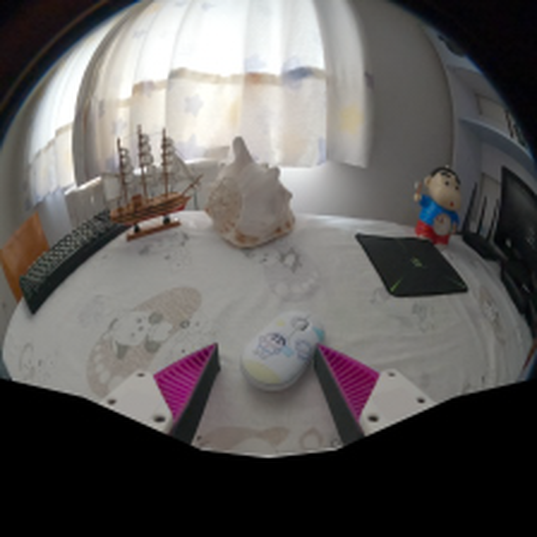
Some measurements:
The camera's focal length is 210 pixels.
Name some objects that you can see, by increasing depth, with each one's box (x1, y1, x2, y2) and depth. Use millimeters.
1. black mouse pad: [355, 233, 467, 297], 345 mm
2. large conch shell: [206, 137, 295, 247], 347 mm
3. wooden model sailing ship: [105, 127, 201, 240], 368 mm

